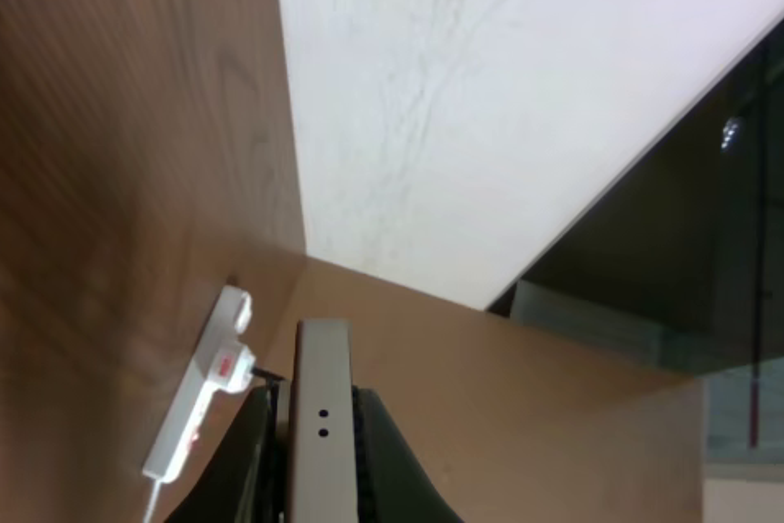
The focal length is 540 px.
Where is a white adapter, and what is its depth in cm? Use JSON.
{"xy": [222, 361], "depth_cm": 55.8}
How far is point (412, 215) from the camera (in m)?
0.776
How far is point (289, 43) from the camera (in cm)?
52.9
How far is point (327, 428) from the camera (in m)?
0.079
